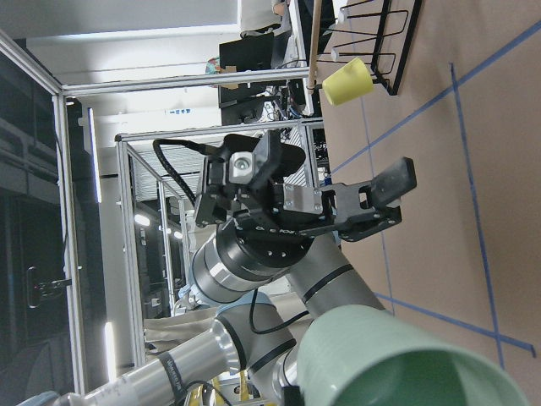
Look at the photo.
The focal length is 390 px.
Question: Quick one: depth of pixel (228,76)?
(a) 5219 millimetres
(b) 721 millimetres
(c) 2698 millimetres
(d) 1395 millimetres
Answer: (d)

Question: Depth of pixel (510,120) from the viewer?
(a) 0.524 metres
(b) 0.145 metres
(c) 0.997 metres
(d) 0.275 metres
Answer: (a)

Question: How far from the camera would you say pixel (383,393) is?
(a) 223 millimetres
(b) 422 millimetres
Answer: (a)

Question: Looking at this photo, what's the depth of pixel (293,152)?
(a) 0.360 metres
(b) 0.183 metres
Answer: (a)

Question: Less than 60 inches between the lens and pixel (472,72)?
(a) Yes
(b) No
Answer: (a)

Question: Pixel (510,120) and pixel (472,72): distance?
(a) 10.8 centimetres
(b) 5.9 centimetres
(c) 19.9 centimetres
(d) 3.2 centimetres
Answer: (a)

